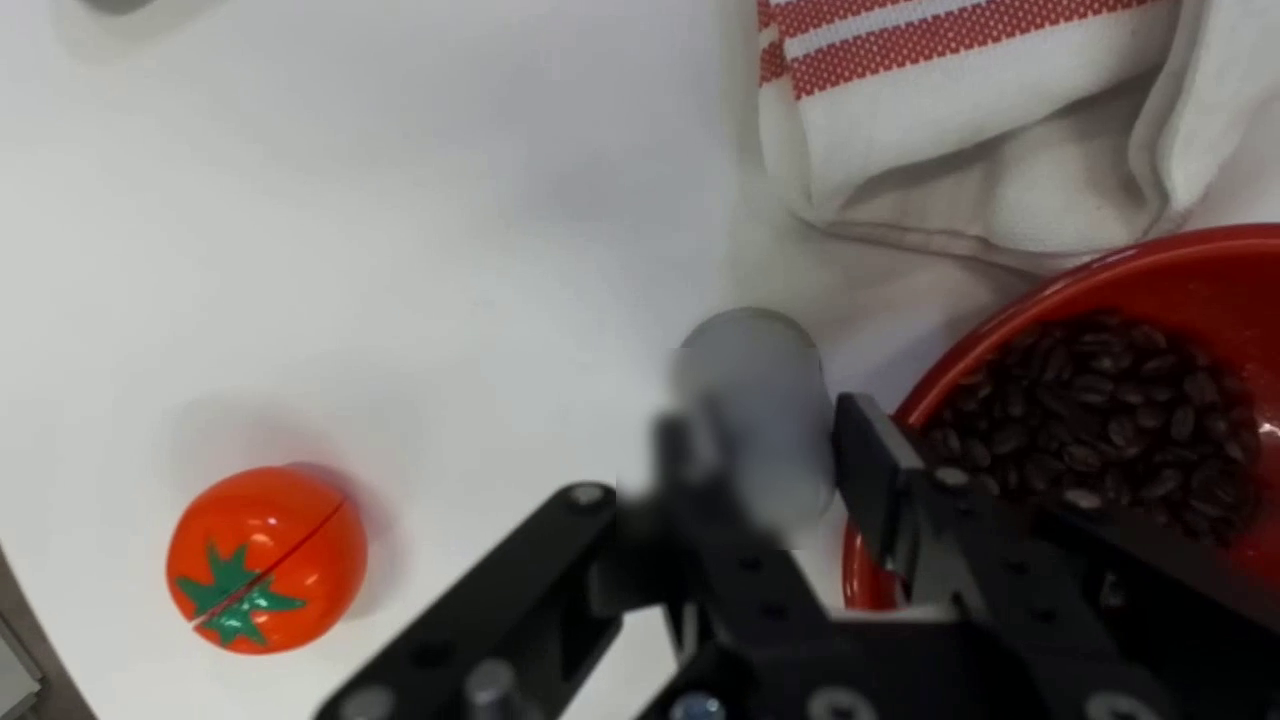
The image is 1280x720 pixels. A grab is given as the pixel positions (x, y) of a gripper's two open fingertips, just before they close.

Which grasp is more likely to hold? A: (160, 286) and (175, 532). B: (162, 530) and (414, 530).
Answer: B

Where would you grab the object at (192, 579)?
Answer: [[194, 457], [383, 614]]

